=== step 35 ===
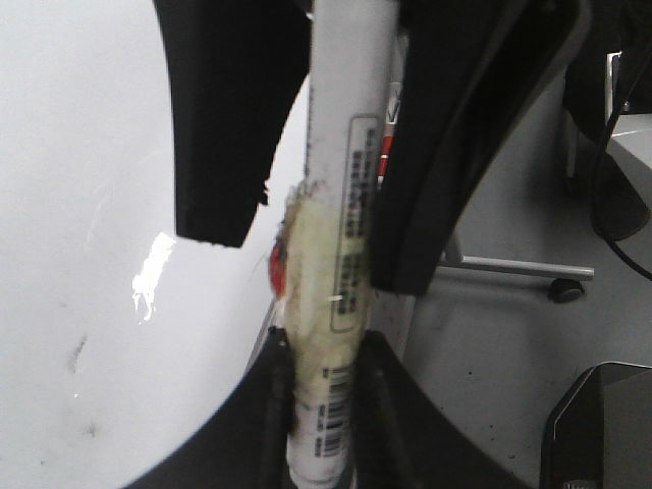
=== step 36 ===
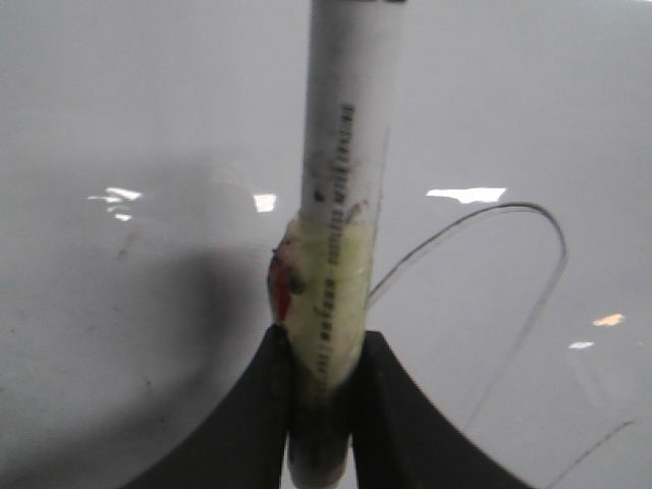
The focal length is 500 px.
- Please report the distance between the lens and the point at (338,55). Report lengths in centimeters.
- The point at (338,55) sits 7.5 cm from the camera.
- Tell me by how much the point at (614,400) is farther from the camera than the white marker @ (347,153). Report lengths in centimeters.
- The additional distance from the camera to the point at (614,400), beyond the white marker @ (347,153), is 16.4 cm.
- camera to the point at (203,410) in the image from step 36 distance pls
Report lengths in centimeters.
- From the lens, the point at (203,410) in the image from step 36 is about 14.6 cm away.
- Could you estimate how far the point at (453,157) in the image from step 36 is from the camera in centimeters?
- As far as I can tell, the point at (453,157) in the image from step 36 is 17.5 cm from the camera.
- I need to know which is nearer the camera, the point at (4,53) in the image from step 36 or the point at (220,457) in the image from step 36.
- Checking the point at (4,53) in the image from step 36 against the point at (220,457) in the image from step 36, the one with less depth is the point at (220,457) in the image from step 36.
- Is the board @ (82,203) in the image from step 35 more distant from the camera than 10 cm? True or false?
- True
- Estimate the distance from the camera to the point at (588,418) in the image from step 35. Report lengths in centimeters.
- In camera coordinates, the point at (588,418) in the image from step 35 has a depth of 96.4 cm.
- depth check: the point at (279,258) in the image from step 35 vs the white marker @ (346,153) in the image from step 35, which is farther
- Out of the point at (279,258) in the image from step 35 and the white marker @ (346,153) in the image from step 35, the one further from the camera is the point at (279,258) in the image from step 35.
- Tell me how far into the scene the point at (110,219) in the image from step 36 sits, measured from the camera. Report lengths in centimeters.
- Looking through the camera, the point at (110,219) in the image from step 36 is about 12.5 cm away.
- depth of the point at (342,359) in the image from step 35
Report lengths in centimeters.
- Looking through the camera, the point at (342,359) in the image from step 35 is about 10.0 cm away.
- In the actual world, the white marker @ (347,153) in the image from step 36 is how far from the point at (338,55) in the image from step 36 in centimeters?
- distance from the white marker @ (347,153) in the image from step 36 to the point at (338,55) in the image from step 36 is roughly 1.5 cm
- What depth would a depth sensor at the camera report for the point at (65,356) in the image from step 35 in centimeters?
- Along the camera's viewing axis, the point at (65,356) in the image from step 35 is 27.1 cm out.
